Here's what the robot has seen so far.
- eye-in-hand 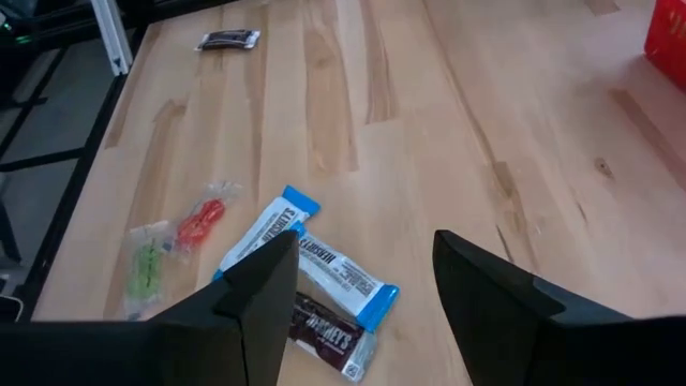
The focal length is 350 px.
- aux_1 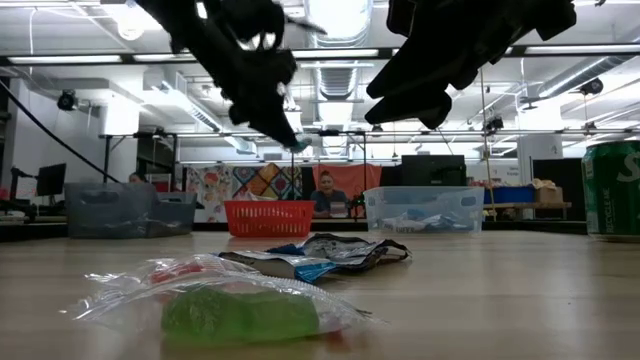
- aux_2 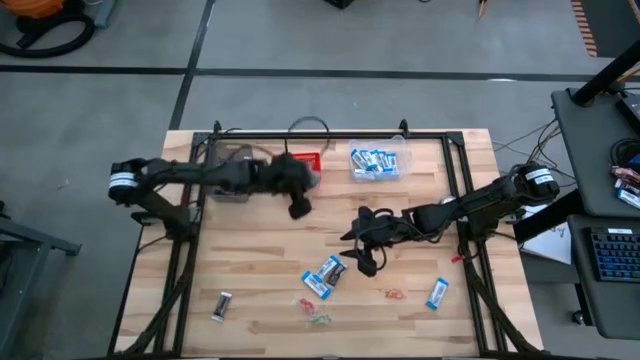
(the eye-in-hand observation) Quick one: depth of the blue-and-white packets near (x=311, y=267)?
9.0 inches
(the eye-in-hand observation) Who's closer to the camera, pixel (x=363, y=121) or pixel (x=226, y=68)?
pixel (x=363, y=121)
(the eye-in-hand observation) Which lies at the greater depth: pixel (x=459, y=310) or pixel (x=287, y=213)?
pixel (x=287, y=213)
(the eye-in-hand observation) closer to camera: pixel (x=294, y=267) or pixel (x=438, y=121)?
pixel (x=294, y=267)
